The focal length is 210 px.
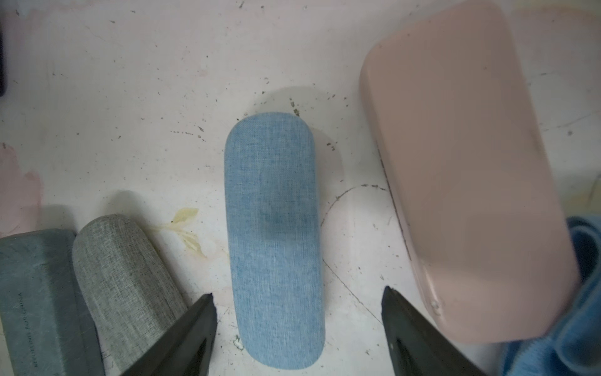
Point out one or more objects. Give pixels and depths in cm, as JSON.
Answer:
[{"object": "pink case", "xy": [461, 182], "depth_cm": 11.2}, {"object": "blue fabric case", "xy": [275, 240], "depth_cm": 12.9}]

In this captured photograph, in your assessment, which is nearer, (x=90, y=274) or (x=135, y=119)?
(x=90, y=274)

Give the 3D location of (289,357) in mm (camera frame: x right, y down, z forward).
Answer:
(-5, 103, 135)

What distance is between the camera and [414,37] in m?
0.110

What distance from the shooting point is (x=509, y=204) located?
10.8 centimetres

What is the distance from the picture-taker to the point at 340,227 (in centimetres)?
15.6

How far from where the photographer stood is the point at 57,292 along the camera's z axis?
0.193 m

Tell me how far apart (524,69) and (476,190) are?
81mm

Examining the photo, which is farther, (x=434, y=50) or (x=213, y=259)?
(x=213, y=259)

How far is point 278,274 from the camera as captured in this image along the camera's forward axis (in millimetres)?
130

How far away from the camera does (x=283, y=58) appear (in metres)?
0.155

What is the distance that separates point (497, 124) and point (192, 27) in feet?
0.708

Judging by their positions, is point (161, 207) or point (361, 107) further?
point (161, 207)

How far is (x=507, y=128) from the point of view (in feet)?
0.344

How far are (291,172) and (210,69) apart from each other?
0.111 meters

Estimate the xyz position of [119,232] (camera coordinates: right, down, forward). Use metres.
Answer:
(-0.143, 0.035, 0.168)

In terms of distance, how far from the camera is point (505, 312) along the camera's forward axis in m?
0.113

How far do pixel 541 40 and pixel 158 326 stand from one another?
30.8 cm
